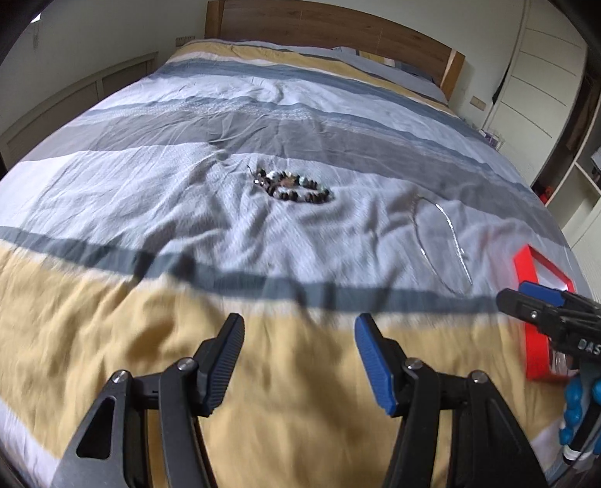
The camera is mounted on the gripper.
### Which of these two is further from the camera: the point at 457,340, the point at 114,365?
The point at 457,340.

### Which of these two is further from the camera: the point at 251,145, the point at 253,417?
The point at 251,145.

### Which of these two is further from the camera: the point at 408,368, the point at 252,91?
The point at 252,91.

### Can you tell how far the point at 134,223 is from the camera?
About 0.187 meters.

